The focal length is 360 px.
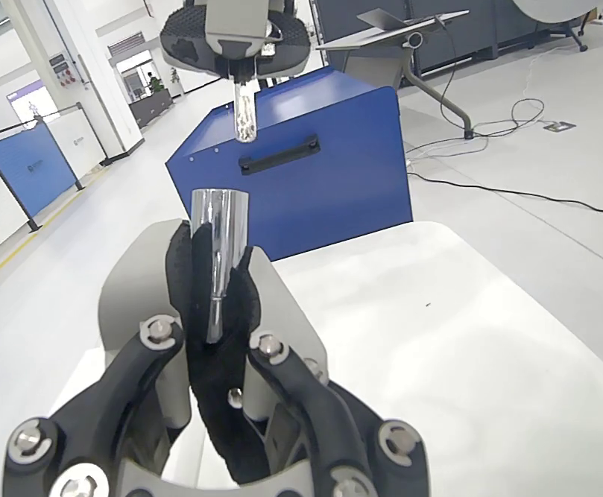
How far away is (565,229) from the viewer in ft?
5.116

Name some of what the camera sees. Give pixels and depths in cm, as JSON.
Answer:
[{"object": "chrome cylinder", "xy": [221, 230], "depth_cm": 11.5}, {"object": "key", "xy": [246, 113], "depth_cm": 12.4}]

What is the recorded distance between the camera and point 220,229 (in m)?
0.115

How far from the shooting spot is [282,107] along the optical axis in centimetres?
77.1

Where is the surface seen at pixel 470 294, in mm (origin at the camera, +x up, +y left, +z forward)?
(-56, -201, 476)

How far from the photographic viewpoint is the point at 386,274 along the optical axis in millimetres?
549

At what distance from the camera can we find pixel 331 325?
481 millimetres

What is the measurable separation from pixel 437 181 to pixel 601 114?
107.8 cm

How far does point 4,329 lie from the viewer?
189.6cm

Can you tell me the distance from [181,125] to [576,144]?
202.26 inches

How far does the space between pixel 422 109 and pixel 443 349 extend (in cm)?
336.6

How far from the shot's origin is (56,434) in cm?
6.2

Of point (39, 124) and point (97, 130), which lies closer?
point (39, 124)

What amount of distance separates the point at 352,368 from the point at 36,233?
448.2cm

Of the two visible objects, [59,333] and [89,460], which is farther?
[59,333]

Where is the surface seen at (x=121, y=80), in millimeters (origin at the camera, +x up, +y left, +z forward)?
(3198, 3325, 6167)

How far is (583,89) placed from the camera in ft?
9.058

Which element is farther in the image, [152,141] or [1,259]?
[152,141]
